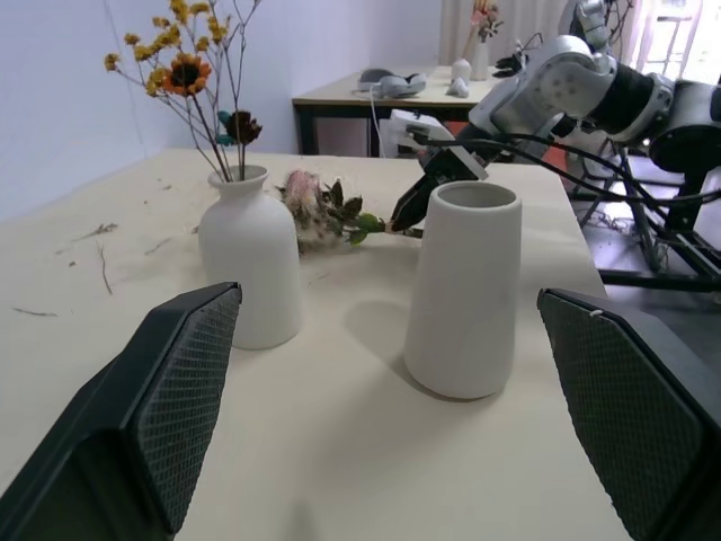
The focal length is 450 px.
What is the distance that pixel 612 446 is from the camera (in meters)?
0.074

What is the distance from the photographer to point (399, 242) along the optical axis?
1.694ft

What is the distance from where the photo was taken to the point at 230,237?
318mm

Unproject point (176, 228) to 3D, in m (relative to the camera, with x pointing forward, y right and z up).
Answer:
(0.593, -0.244, 0.059)

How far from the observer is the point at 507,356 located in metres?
0.289

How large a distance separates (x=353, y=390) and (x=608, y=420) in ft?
0.831

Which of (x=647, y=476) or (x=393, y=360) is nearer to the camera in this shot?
(x=647, y=476)

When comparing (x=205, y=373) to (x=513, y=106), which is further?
(x=513, y=106)

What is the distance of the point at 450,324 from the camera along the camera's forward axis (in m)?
0.280

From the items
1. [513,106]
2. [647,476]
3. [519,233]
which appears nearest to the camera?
[647,476]

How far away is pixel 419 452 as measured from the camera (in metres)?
0.267

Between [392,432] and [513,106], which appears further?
[513,106]

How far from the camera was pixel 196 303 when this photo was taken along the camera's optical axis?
83 mm

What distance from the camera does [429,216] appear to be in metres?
0.268

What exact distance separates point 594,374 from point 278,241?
0.275 meters

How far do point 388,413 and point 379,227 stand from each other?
27.3 centimetres

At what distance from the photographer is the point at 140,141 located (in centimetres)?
86.4

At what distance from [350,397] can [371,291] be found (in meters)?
0.140

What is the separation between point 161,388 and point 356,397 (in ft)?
0.845

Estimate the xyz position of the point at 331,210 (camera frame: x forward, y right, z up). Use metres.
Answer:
(0.511, -0.031, 0.071)

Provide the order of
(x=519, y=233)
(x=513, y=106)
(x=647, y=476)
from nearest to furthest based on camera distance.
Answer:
(x=647, y=476)
(x=519, y=233)
(x=513, y=106)

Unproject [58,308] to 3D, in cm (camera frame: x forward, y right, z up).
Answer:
(42.5, -29.0, -3.5)

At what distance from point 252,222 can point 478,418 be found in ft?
0.671
